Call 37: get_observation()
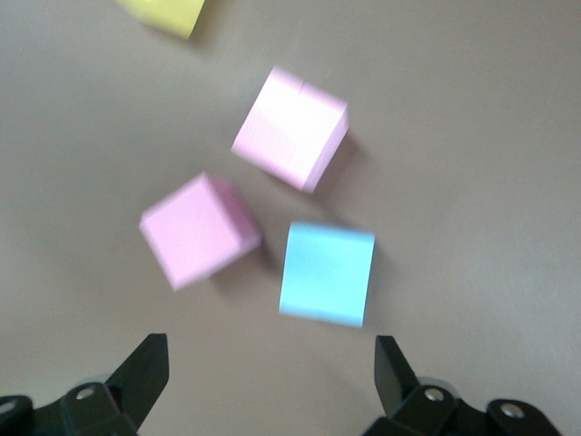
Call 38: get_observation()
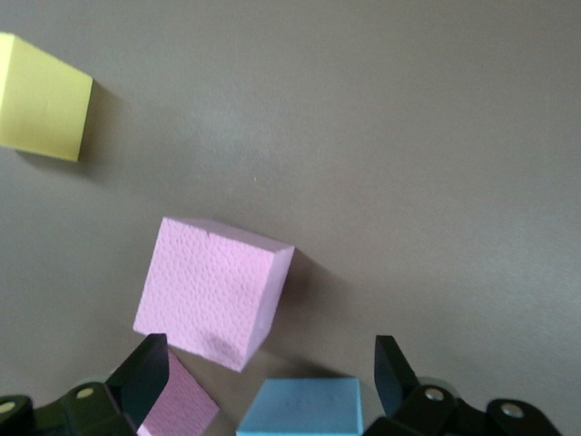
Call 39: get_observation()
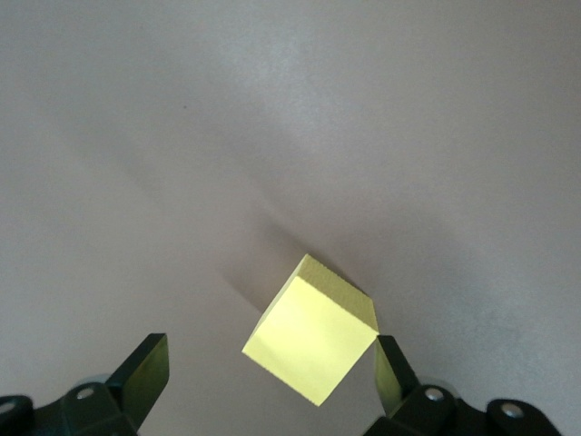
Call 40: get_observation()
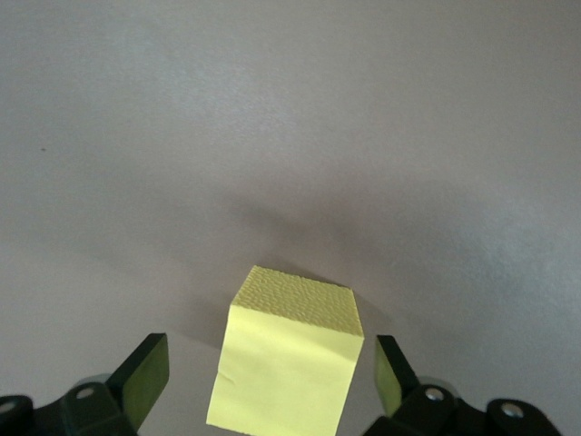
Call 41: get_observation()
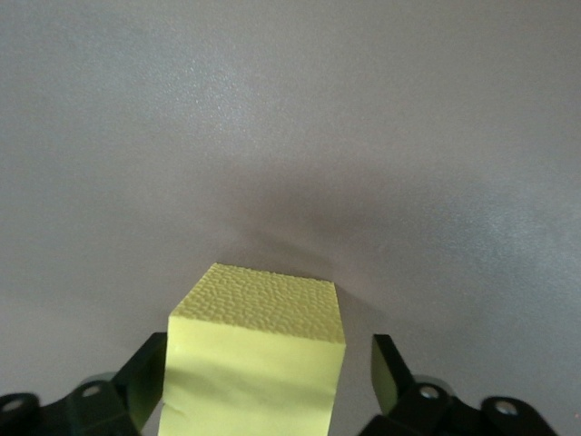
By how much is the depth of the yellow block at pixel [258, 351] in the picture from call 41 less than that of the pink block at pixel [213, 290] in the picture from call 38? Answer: 0.052m
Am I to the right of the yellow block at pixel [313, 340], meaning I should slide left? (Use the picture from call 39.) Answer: no
